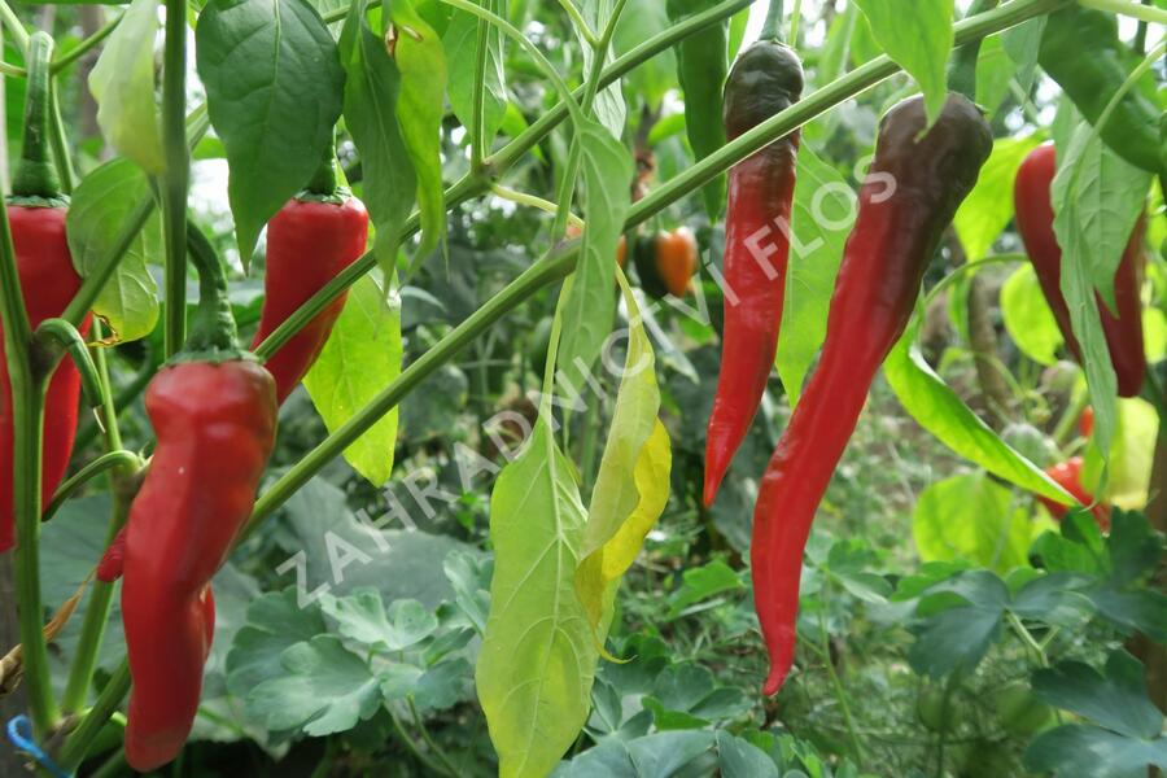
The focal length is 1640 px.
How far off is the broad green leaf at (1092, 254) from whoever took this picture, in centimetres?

45.5

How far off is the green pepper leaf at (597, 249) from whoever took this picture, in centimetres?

33.4

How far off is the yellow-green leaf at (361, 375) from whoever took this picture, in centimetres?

44.8

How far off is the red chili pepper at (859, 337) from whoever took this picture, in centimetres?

39.1

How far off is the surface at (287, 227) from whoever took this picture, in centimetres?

41.0

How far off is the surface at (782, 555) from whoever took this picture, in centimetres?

38.4

